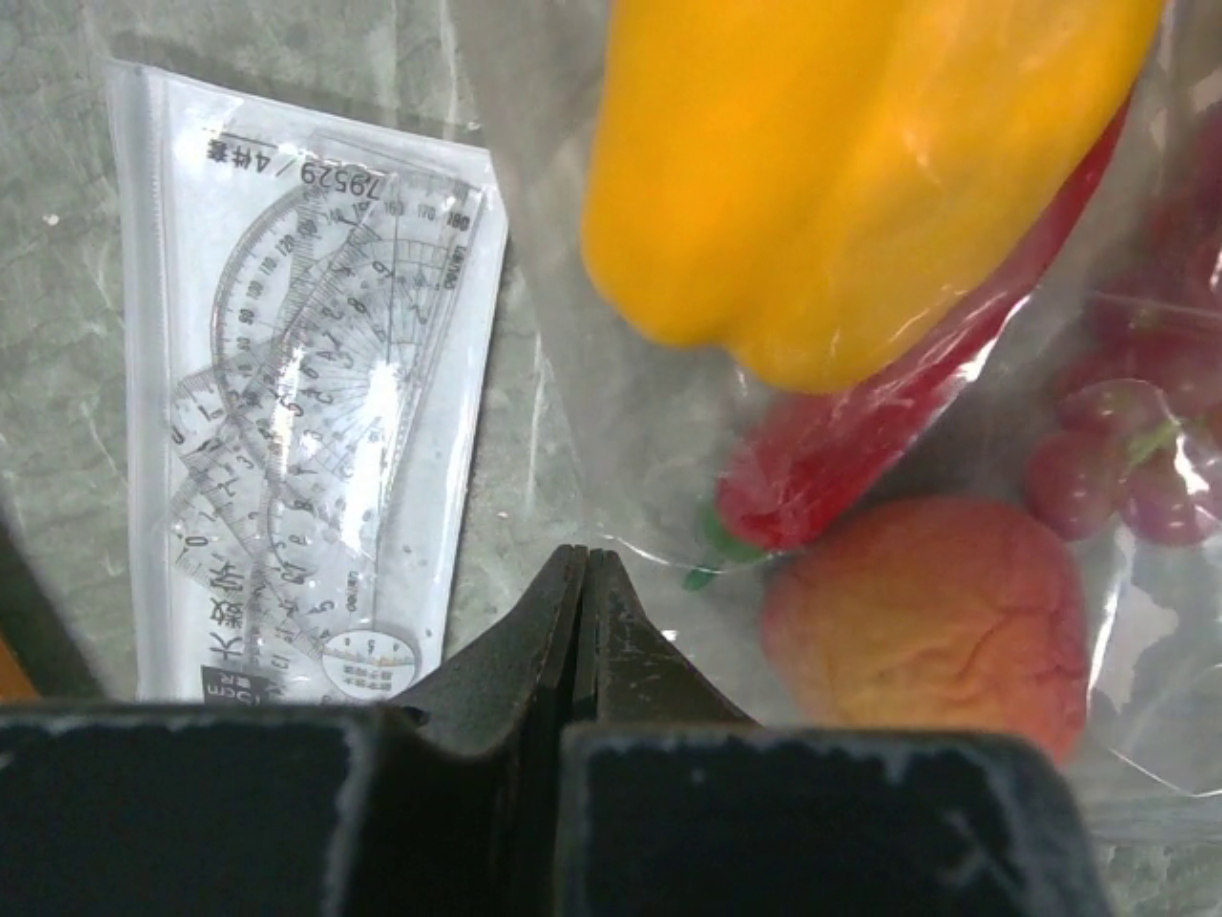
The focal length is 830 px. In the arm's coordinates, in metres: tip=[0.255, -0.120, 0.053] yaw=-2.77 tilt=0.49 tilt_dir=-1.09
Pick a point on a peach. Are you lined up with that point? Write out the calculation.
Peach: pixel (921, 619)
Spot straight below the gripper: (610, 457)
Offset right in the image ≈ 0.063 m
Offset up in the image ≈ -0.013 m
Image right, in the arm's axes = (cos(yaw), sin(yaw)) = (cos(-2.77), sin(-2.77)) = (-0.932, -0.363)
Image up, in the arm's axes = (-sin(yaw), cos(yaw)) = (0.363, -0.932)
Move = offset right × image right + offset up × image up = 0.063 × (-0.932, -0.363) + (-0.013) × (0.363, -0.932) = (-0.063, -0.011) m
Target = tip + move = (0.255, -0.120) + (-0.063, -0.011) = (0.192, -0.131) m
Distance to move = √((-0.063)² + (-0.011)²) = 0.064 m
Lined up (within 0.02 m)? 0.064 ≥ 0.02, so no
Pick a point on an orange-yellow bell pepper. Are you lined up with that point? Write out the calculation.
Orange-yellow bell pepper: pixel (842, 142)
Spot straight below the gripper: (610, 457)
Offset right in the image ≈ 0.035 m
Offset up in the image ≈ 0.072 m
Image right, in the arm's axes = (cos(yaw), sin(yaw)) = (cos(-2.77), sin(-2.77)) = (-0.932, -0.363)
Image up, in the arm's axes = (-sin(yaw), cos(yaw)) = (0.363, -0.932)
Move = offset right × image right + offset up × image up = 0.035 × (-0.932, -0.363) + 0.072 × (0.363, -0.932) = (-0.006, -0.080) m
Target = tip + move = (0.255, -0.120) + (-0.006, -0.080) = (0.249, -0.200) m
Distance to move = √((-0.006)² + (-0.080)²) = 0.080 m
Lined up (within 0.02 m)? 0.080 ≥ 0.02, so no
